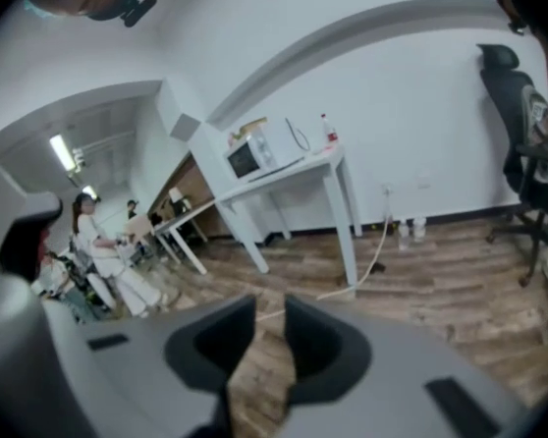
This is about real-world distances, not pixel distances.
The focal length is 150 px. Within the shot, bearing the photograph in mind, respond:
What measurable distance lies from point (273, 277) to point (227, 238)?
1528 mm

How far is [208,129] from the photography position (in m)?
1.248

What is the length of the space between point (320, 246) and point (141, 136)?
358.6 centimetres

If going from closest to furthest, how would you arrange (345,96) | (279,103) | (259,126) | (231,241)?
(259,126)
(345,96)
(279,103)
(231,241)

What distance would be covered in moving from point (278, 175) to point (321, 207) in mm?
747

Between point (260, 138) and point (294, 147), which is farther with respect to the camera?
point (294, 147)

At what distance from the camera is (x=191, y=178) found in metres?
2.100

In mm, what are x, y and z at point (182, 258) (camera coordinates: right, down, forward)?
(-1840, 795, 2592)

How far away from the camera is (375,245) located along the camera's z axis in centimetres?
99.8

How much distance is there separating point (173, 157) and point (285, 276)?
87.31 inches

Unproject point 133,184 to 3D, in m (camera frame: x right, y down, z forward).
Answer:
(-5.031, -1.305, 3.960)

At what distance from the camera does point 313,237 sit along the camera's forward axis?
4.782 ft

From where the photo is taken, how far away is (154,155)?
2.115 meters

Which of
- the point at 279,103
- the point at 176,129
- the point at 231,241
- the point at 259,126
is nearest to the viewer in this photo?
the point at 259,126

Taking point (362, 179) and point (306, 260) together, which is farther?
point (306, 260)

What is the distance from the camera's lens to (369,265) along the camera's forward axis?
872 mm

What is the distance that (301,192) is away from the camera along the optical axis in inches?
51.10

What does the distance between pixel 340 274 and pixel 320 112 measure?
1128 mm

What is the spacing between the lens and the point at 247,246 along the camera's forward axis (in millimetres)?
1165

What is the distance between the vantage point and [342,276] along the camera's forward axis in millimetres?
905

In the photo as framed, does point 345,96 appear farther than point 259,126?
Yes

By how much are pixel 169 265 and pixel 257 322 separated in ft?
8.937

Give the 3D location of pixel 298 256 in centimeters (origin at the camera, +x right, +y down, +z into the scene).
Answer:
(21.7, 33.7, 128.7)
